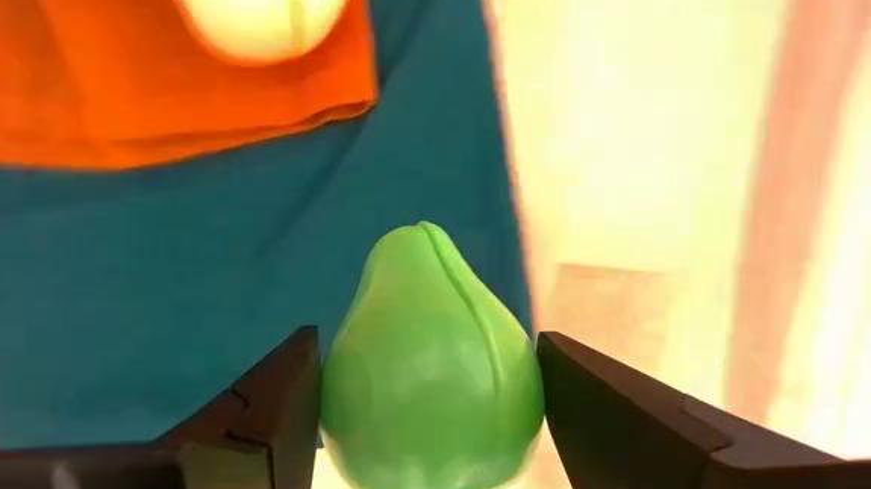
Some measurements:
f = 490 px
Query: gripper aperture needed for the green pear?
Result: ~47 mm
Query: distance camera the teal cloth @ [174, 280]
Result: ~187 mm
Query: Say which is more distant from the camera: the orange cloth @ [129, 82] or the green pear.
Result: The orange cloth
